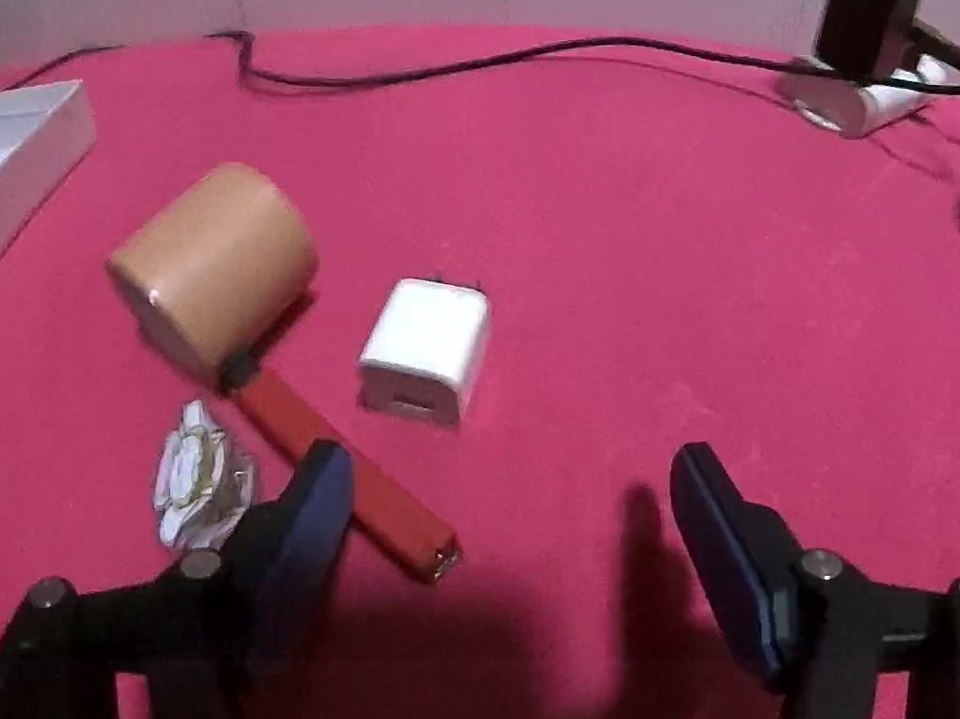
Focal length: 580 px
- If a pan meant to centre the red cloth at [691, 262] went the right way but far too far, which edge of the view would the red cloth at [691, 262] drift toward, left or right?
= left
- To tow the red cloth at [691, 262] further from the centre of the photo, which side of it should the rope be tied to, right or left?
= right
